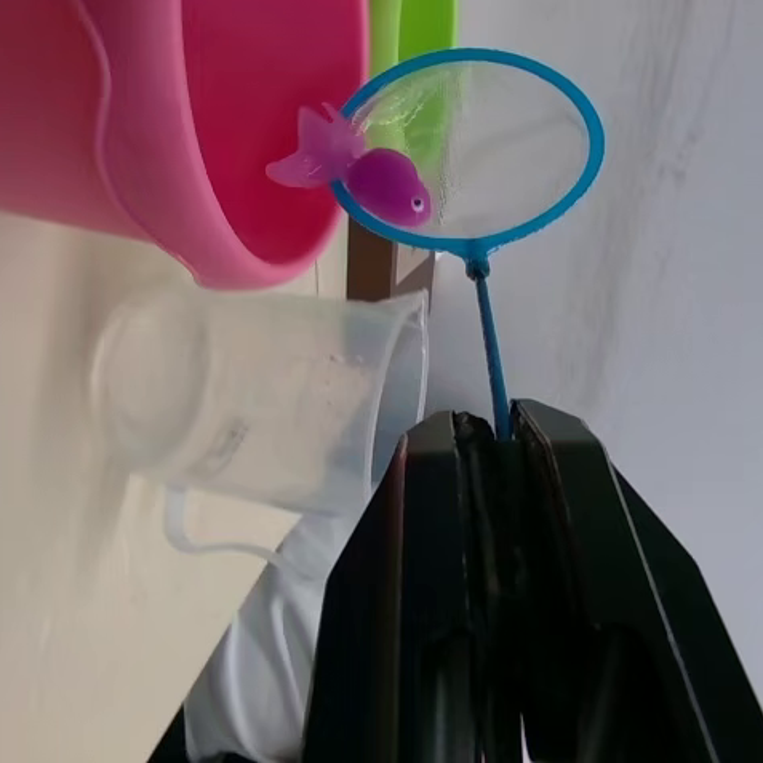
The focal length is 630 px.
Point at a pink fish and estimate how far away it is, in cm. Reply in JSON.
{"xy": [370, 173], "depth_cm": 16.4}
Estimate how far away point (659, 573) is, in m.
0.061
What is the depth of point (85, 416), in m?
0.239
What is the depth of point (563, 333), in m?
0.789
